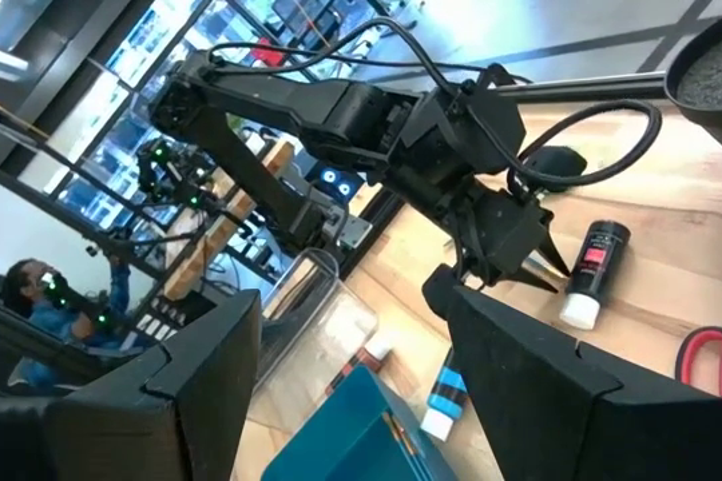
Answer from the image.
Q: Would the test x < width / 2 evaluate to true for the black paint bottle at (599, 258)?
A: No.
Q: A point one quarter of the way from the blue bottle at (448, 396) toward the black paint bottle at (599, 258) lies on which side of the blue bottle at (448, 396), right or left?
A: Right.
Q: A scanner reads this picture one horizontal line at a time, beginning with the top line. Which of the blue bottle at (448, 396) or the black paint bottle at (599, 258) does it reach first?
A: The black paint bottle.
